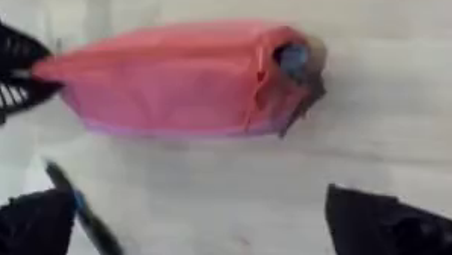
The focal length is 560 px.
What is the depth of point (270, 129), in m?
0.430
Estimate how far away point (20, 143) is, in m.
0.591
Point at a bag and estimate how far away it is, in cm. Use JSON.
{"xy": [217, 79], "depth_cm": 38.8}
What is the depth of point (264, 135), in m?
0.446
